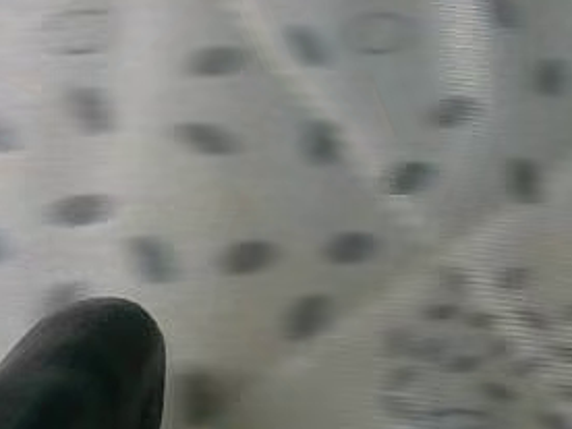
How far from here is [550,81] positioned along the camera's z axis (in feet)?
0.481

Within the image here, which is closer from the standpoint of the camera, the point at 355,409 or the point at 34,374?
the point at 34,374

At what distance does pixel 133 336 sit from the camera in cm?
9.2

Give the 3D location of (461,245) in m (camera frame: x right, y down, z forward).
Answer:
(0.028, 0.005, 0.133)

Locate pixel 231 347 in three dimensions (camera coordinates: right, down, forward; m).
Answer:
(-0.008, 0.020, 0.125)

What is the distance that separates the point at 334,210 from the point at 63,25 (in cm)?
5.4

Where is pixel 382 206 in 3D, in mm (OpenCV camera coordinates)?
(16, -1, 135)

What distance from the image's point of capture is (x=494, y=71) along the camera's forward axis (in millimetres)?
146

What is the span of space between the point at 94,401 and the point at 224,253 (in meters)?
0.054

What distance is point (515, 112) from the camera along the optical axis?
0.471 ft

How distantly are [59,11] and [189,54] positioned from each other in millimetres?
22

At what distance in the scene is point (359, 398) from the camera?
0.403 ft

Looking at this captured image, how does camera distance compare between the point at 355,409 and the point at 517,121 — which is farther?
the point at 517,121

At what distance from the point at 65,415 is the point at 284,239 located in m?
0.064

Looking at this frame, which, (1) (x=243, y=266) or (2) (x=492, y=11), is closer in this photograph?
(1) (x=243, y=266)

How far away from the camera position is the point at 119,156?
0.446 ft

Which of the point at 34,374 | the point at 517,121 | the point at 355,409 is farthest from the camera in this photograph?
the point at 517,121

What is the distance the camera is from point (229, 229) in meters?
0.132

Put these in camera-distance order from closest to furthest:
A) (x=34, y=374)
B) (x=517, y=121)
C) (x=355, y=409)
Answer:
1. (x=34, y=374)
2. (x=355, y=409)
3. (x=517, y=121)

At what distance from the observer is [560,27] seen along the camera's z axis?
15.1cm

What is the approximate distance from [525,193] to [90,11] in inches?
3.06

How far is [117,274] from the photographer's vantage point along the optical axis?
0.421 ft
